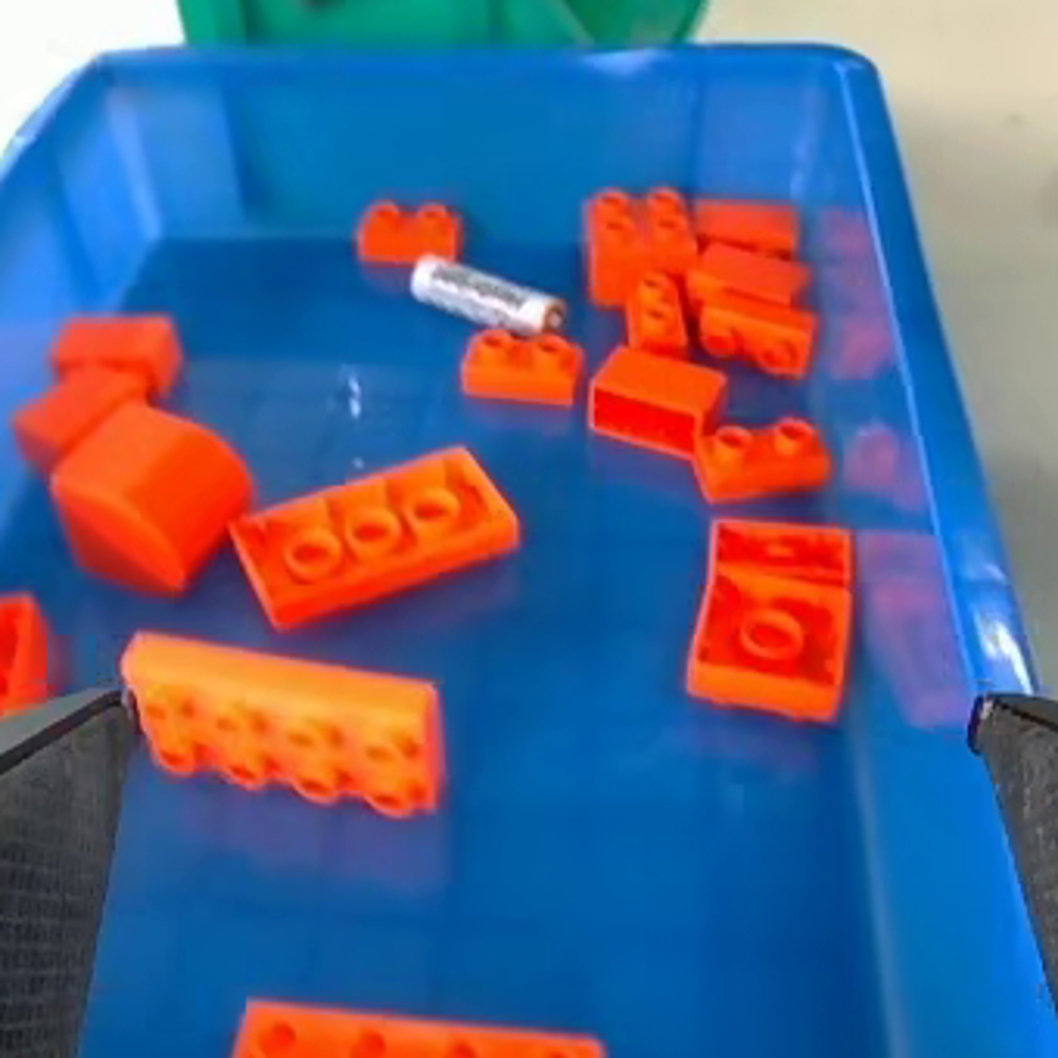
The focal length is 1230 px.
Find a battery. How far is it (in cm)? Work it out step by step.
Position in the image: (483, 300)
Opposite edges: (413, 272), (561, 328)
Apparent size = √((561 − 413)² + (328 − 272)²) = 158 px
Real size ≈ 4.5 cm
Distance = focal length × real size / apparent size = 1230 × 4.5 / 158 = 35.0 cm
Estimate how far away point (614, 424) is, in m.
0.307
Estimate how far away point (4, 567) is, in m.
0.288
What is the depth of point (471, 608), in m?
0.273
